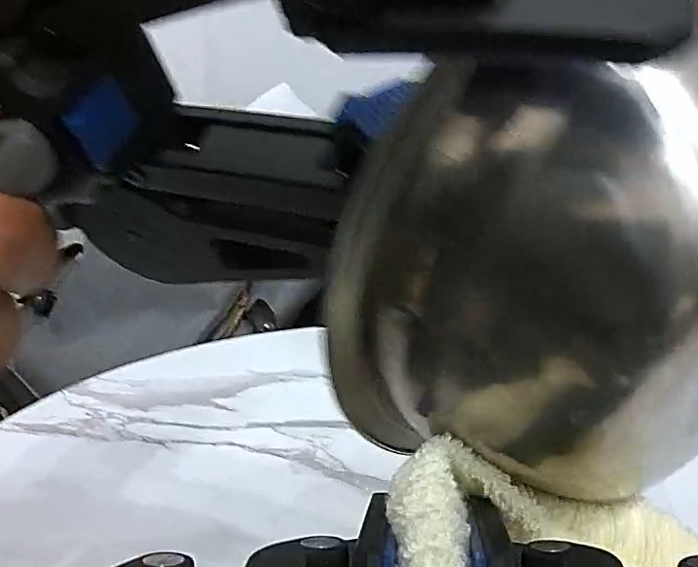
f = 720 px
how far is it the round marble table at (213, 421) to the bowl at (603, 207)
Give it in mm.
About 335 millimetres.
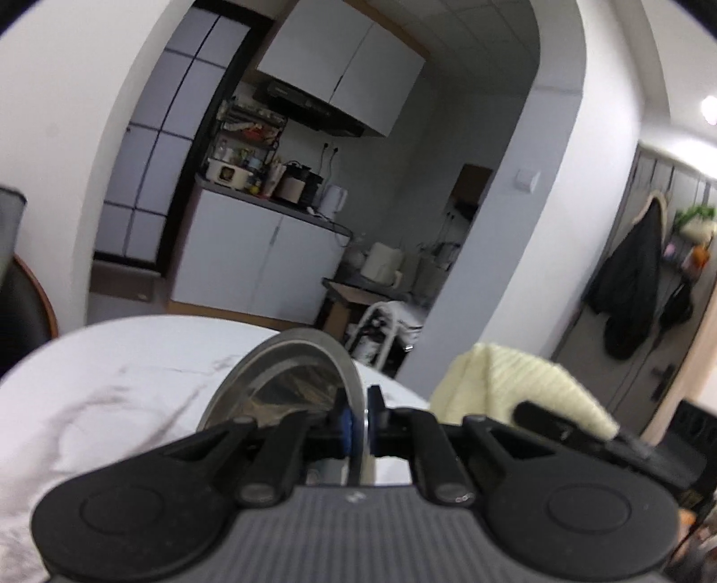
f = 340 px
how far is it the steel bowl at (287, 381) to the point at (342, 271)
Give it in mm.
About 2139 millimetres.
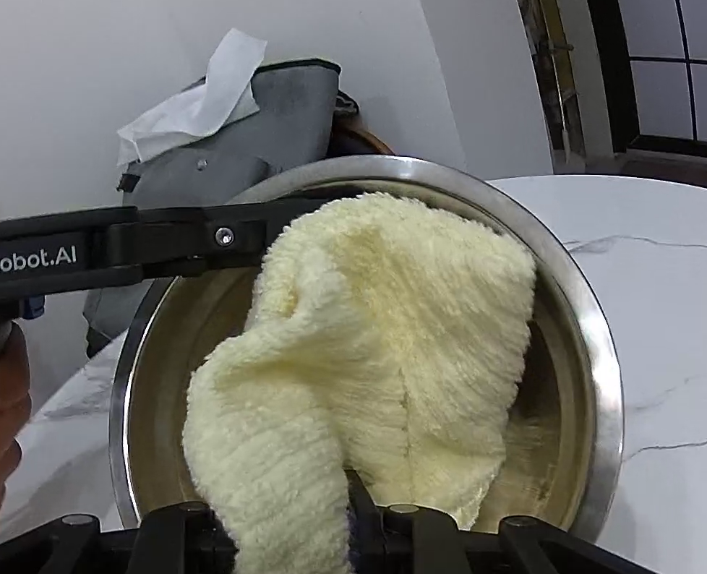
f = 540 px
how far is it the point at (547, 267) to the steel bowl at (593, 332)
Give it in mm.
About 19 millimetres.
